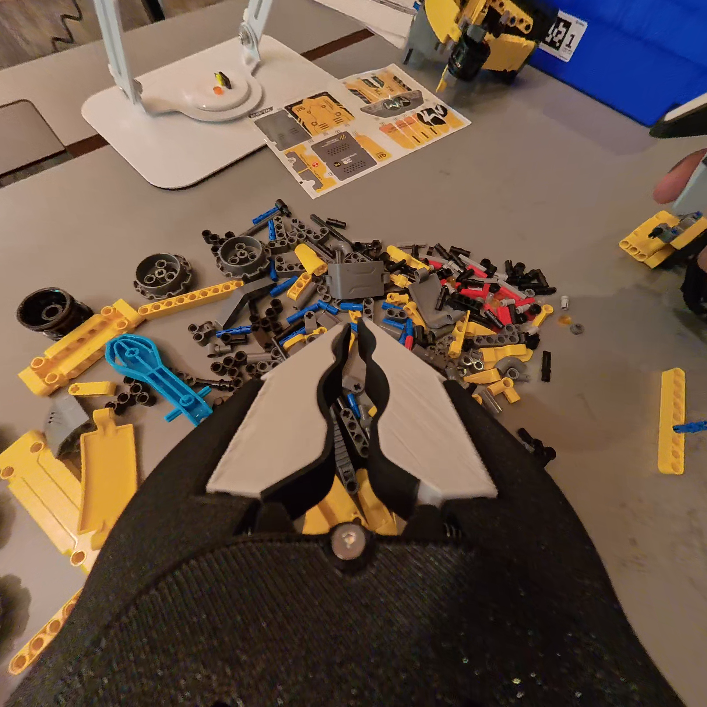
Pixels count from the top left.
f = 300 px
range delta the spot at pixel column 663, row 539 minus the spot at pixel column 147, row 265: -5 centimetres
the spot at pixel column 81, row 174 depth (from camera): 26 centimetres
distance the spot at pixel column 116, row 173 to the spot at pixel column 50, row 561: 29 centimetres
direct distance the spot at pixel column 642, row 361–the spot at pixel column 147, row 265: 36 centimetres
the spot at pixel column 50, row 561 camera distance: 15 centimetres
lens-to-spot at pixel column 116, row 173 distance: 26 centimetres
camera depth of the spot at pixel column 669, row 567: 16 centimetres
